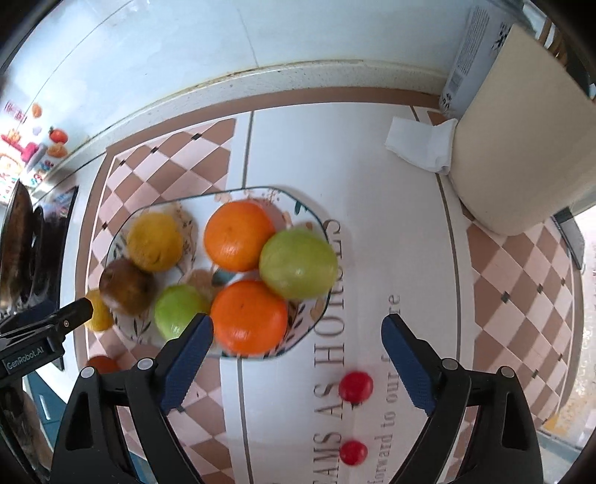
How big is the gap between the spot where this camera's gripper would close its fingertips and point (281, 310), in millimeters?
42

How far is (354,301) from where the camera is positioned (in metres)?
0.205

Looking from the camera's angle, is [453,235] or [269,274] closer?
[269,274]

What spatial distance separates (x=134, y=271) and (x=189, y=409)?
0.168 m

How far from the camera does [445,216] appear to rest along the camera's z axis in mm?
210

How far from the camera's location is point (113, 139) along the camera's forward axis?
0.298 metres

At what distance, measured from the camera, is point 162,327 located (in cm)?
16.6

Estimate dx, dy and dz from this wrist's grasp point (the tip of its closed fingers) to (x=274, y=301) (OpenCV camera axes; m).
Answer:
(-0.017, -0.001, 0.039)

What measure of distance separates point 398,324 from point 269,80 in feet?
1.074

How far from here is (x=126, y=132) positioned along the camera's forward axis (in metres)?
0.294

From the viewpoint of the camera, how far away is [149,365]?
66mm

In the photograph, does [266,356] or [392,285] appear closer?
[266,356]

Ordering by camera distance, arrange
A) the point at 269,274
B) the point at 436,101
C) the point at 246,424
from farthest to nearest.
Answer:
the point at 436,101, the point at 246,424, the point at 269,274

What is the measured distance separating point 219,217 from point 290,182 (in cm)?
9.4

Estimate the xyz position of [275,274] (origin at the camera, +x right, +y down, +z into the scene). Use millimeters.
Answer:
(-14, 15, 158)

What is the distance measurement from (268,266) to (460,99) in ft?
1.009

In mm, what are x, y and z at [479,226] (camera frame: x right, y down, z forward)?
(210, -30, 201)

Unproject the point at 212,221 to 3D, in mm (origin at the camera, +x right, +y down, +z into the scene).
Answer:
(-70, -26, 183)

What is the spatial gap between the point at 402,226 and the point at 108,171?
1.571 ft

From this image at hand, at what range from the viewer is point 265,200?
21.4cm

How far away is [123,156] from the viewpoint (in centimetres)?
30.2

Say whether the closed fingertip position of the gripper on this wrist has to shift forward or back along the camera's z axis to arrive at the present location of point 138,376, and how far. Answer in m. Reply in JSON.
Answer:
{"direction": "back", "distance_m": 0.070}

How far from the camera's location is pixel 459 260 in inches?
7.79

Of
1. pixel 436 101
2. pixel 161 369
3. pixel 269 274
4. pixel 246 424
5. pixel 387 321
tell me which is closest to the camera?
pixel 161 369

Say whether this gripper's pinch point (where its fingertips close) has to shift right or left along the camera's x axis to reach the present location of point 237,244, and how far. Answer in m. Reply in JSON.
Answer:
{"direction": "left", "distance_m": 0.046}

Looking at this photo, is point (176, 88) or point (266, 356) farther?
point (176, 88)

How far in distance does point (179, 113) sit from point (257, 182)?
0.697 ft
